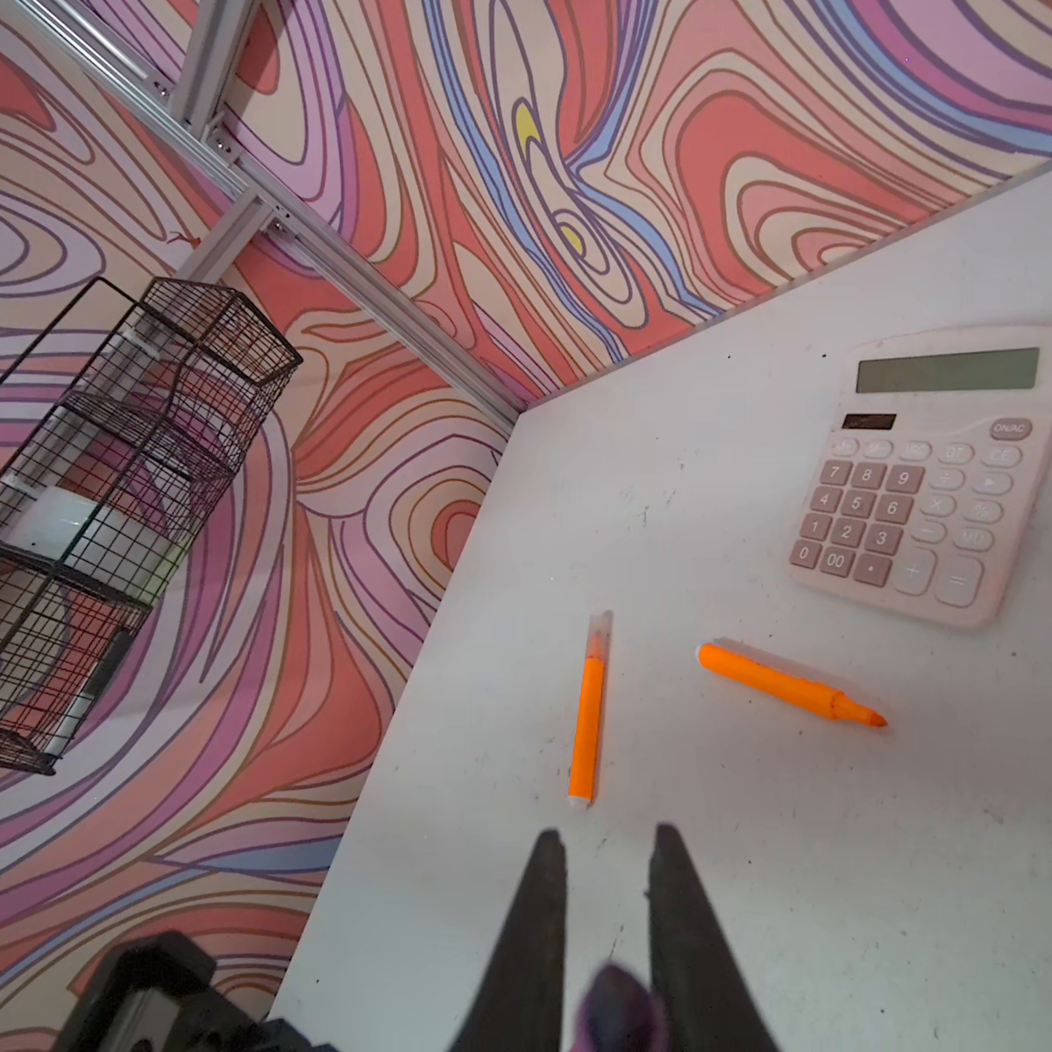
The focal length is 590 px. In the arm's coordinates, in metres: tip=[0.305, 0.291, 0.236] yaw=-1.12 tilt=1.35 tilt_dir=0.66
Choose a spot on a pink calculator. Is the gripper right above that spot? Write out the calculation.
Pink calculator: pixel (946, 422)
Going straight down, the gripper lands at: (1011, 1029)
Offset right in the picture ≈ 0.088 m, ignoring height (the point only appears left of the landing spot because of the viewpoint)
Offset up in the picture ≈ 0.232 m
Picture right, in the arm's axes = (cos(yaw), sin(yaw)) = (cos(-1.12), sin(-1.12)) = (0.436, -0.900)
Picture up, in the arm's axes = (-sin(yaw), cos(yaw)) = (0.900, 0.436)
Move = offset right × picture right + offset up × picture up = 0.088 × (0.436, -0.900) + 0.232 × (0.900, 0.436) = (0.247, 0.022) m
New position = tip + move = (0.305, 0.291) + (0.247, 0.022) = (0.552, 0.313) m
Distance to move = √(0.247² + 0.022²) = 0.248 m
Lined up (within 0.02 m)? 0.248 ≥ 0.02, so no
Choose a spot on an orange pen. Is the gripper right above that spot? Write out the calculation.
Orange pen: pixel (584, 769)
Going straight down, the gripper lands at: (1011, 1029)
Offset right in the picture ≈ -0.198 m
Offset up in the picture ≈ 0.147 m
Picture right, in the arm's axes = (cos(yaw), sin(yaw)) = (cos(-1.12), sin(-1.12)) = (0.436, -0.900)
Picture up, in the arm's axes = (-sin(yaw), cos(yaw)) = (0.900, 0.436)
Move = offset right × picture right + offset up × picture up = -0.198 × (0.436, -0.900) + 0.147 × (0.900, 0.436) = (0.046, 0.242) m
New position = tip + move = (0.305, 0.291) + (0.046, 0.242) = (0.351, 0.533) m
Distance to move = √(0.046² + 0.242²) = 0.246 m
Lined up (within 0.02 m)? 0.246 ≥ 0.02, so no
